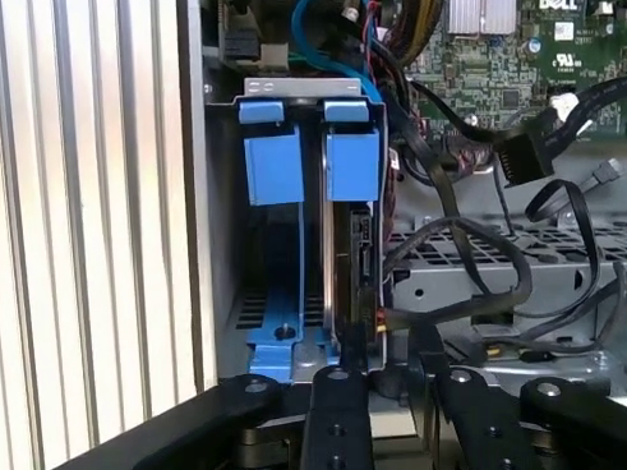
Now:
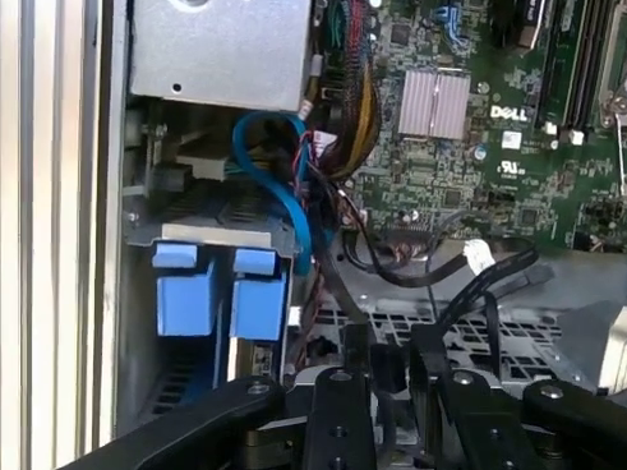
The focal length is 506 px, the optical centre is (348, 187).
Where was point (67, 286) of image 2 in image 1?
[120, 240]
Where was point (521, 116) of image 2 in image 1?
[571, 5]
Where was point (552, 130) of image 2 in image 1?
[607, 10]
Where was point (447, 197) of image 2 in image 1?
[505, 98]
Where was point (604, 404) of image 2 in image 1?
on the gripper
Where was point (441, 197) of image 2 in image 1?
[498, 98]
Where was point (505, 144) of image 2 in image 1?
[557, 37]
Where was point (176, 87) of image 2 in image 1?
out of view
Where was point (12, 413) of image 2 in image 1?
[75, 383]
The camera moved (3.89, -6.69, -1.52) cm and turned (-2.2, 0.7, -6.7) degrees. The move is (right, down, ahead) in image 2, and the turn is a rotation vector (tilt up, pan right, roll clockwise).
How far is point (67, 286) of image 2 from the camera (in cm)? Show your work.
Same point in image 1: (120, 240)
Lens distortion: small
Corrected for the turn = (120, 240) rotated by (2.2, -0.7, 6.7) degrees = (110, 193)
Disparity in y = 193 - 286 = -93 px
Pixels from centre = 193 - 187 = 6 px
Depth = (focal length · move down - pixels from centre · move ahead) / disparity = (506 · (-6.69) - 6 · (-1.52)) / (-93) = (-3385.14 - (-9.12)) / (-93) = -3376.02 / (-93) = 36.3 cm
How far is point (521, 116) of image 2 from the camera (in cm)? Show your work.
Same point in image 1: (571, 5)
Lens distortion: small
Corrected for the turn = (571, 5) rotated by (2.2, -0.7, 6.7) degrees = (588, 11)
Disparity in y = 11 - 116 = -105 px
Pixels from centre = 11 - 187 = -176 px
Depth = (focal length · move down - pixels from centre · move ahead) / disparity = (506 · (-6.69) - (-176) · (-1.52)) / (-105) = (-3385.14 - 267.52) / (-105) = -3652.66 / (-105) = 34.8 cm
